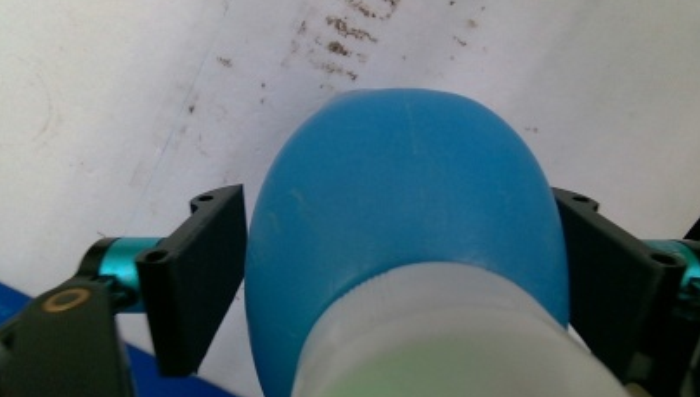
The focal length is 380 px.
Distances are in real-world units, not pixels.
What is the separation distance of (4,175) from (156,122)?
0.304ft

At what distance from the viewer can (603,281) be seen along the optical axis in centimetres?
7.6

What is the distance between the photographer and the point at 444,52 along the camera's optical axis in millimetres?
202

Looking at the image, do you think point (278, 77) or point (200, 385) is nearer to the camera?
point (278, 77)

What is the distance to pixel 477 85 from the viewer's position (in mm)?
206

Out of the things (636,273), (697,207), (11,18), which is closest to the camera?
(636,273)

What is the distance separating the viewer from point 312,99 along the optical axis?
0.673 feet

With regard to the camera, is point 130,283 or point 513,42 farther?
point 513,42

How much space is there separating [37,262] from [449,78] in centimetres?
26.2

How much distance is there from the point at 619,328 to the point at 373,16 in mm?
179

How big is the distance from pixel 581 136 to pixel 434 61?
9.6cm

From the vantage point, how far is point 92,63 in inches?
7.80

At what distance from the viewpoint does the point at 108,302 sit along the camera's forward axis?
6.4cm

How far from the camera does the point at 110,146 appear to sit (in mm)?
208

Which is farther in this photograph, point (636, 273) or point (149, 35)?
point (149, 35)

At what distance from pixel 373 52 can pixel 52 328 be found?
183 mm

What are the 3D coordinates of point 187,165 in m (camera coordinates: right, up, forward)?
(-0.091, 0.019, 0.211)

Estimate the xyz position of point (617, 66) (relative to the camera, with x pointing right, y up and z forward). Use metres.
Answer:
(0.149, 0.073, 0.206)

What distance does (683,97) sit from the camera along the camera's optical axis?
211mm

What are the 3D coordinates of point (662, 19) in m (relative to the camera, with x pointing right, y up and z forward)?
(0.170, 0.097, 0.202)

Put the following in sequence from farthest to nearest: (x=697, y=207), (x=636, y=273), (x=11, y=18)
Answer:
(x=697, y=207)
(x=11, y=18)
(x=636, y=273)

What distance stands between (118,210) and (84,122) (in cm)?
5.2

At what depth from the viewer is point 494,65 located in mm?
204
